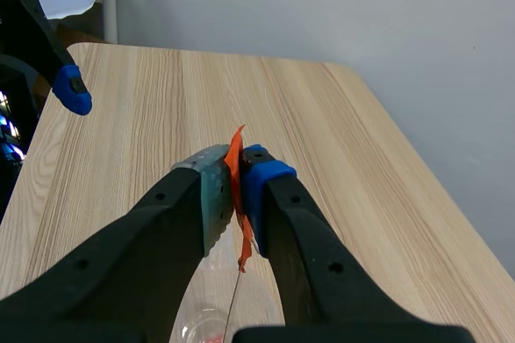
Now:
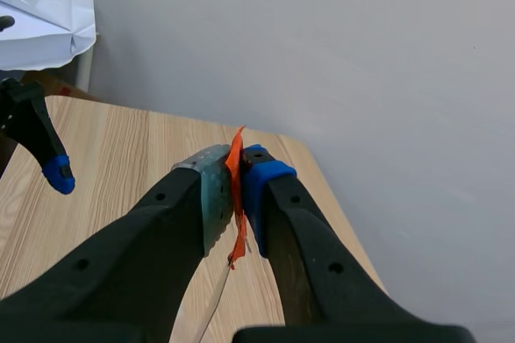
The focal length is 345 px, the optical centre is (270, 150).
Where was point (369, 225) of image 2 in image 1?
[433, 154]
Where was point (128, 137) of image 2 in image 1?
[161, 77]
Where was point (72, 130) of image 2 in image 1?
[102, 75]
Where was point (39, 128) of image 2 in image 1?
[35, 31]
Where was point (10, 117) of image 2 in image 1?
out of view
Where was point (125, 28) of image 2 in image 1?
out of view
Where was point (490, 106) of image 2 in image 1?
out of view
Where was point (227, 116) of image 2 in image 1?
[265, 49]
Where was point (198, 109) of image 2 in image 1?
[233, 46]
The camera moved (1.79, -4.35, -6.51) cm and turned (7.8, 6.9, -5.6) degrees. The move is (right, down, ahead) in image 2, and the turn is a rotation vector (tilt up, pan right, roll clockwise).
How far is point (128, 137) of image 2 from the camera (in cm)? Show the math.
In image 1: (161, 77)
Lens distortion: small
Corrected for the turn = (161, 77) rotated by (-7.8, -6.9, 5.6) degrees = (122, 110)
Shift in y = 110 - 137 = -27 px
Pixels from centre = 110 - 150 = -40 px
Depth = (focal length * move down - pixels from centre * move ahead) / shift = (345 * (-4.35) - (-40) * (-6.51)) / (-27) = (-1500.75 - 260.4) / (-27) = -1761.15 / (-27) = 65.2 cm
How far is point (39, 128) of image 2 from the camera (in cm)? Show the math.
In image 1: (35, 31)
Lens distortion: small
Corrected for the turn = (35, 31) rotated by (-7.8, -6.9, 5.6) degrees = (-8, 48)
Shift in y = 48 - 128 = -80 px
Pixels from centre = 48 - 150 = -102 px
Depth = (focal length * move down - pixels from centre * move ahead) / shift = (345 * (-4.35) - (-102) * (-6.51)) / (-80) = (-1500.75 - 664.02) / (-80) = -2164.77 / (-80) = 27.1 cm
